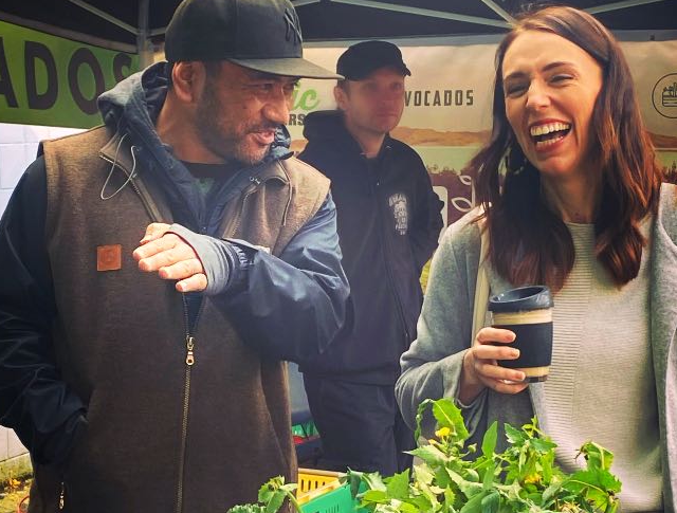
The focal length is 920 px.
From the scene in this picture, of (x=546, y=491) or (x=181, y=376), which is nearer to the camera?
(x=546, y=491)

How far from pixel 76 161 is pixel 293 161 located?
0.52m

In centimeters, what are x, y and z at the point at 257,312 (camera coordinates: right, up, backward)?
(-18, -12, -201)

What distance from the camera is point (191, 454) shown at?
2072mm

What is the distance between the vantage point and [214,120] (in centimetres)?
209

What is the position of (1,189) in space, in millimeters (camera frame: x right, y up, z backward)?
(-1039, 205, -2847)

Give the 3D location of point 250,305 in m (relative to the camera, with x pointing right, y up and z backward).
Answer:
(-0.19, -0.11, -1.99)

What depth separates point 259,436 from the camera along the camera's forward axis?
2.09m

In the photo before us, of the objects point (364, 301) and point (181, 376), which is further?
point (364, 301)

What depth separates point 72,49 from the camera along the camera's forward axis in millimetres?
2433

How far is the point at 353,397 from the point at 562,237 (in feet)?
3.06

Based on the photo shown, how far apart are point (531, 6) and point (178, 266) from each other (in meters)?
0.99

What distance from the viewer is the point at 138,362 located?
6.63 feet

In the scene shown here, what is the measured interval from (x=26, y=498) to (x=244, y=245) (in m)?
1.37

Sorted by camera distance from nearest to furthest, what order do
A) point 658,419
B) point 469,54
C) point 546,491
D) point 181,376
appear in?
point 546,491, point 658,419, point 181,376, point 469,54

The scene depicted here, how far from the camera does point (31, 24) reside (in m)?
2.34

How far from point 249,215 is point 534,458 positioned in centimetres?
112

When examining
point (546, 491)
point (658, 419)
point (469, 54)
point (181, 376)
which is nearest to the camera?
point (546, 491)

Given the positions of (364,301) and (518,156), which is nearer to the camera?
(518,156)

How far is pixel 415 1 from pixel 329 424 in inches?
46.4

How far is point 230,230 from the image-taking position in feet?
6.76

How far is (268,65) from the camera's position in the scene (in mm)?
2056

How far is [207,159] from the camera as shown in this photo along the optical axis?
6.91 feet
